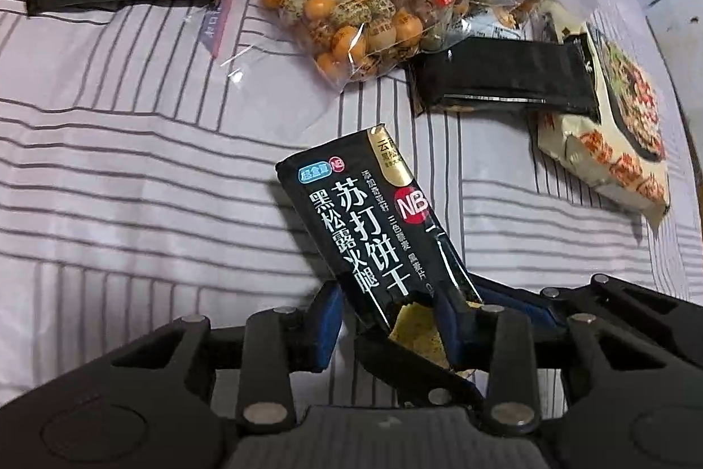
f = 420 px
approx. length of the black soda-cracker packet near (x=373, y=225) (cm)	7
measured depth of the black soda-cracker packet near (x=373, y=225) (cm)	16
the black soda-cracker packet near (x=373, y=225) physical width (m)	0.05
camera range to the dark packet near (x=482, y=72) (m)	0.24
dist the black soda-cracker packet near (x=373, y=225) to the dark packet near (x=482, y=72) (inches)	5
